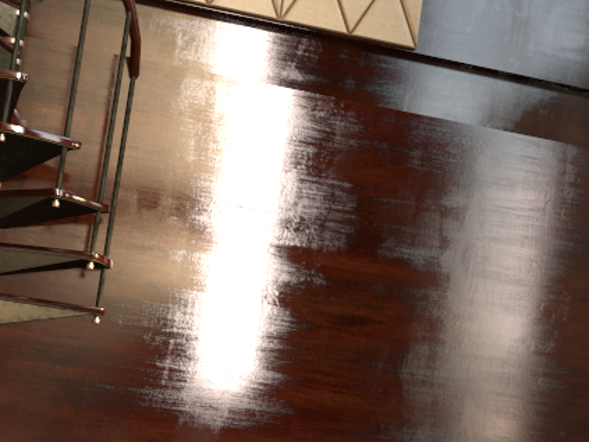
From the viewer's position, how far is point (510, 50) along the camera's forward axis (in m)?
5.41

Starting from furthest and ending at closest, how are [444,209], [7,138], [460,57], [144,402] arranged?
[460,57] → [444,209] → [144,402] → [7,138]

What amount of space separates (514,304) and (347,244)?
27.1 inches

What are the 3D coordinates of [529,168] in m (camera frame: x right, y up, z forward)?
(0.90, 0.20, 4.73)

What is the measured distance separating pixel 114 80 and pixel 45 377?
1.07 m

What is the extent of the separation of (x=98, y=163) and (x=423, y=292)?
1277 millimetres

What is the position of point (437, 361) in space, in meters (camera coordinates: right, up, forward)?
(0.53, -0.52, 4.56)

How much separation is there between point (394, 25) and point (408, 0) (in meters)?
0.13

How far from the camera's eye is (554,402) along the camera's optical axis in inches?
183

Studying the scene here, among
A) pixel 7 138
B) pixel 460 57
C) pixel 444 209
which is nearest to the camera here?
pixel 7 138

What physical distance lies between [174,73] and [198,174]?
1.23ft

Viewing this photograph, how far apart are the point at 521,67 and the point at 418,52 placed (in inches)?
18.7

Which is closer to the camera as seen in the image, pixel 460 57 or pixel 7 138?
pixel 7 138

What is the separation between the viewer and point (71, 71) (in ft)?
14.4

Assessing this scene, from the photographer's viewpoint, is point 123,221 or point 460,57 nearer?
point 123,221

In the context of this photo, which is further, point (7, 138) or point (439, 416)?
point (439, 416)

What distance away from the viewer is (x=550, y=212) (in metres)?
4.73

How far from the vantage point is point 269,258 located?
14.6ft

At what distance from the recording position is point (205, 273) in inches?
173

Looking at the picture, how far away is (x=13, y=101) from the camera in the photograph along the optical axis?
13.3 feet

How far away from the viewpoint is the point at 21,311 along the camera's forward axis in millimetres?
4227

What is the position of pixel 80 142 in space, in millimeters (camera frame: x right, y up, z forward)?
(-689, 249, 4003)

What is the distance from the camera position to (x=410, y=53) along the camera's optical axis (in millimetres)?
5336
